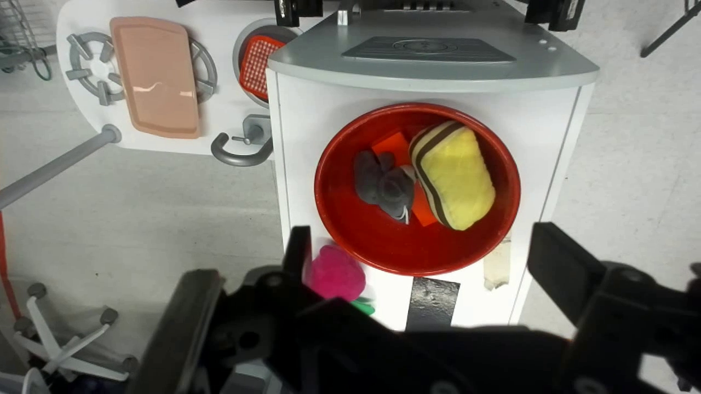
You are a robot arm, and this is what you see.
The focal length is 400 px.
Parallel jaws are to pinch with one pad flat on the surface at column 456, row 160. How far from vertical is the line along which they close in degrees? About 20°.
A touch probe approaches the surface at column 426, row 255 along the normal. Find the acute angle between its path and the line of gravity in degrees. About 51°.
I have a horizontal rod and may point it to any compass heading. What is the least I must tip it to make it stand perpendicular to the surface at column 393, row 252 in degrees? About 32°.
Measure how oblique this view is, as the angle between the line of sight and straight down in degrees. About 33°.
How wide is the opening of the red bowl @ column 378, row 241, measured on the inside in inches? About 5.8 inches.
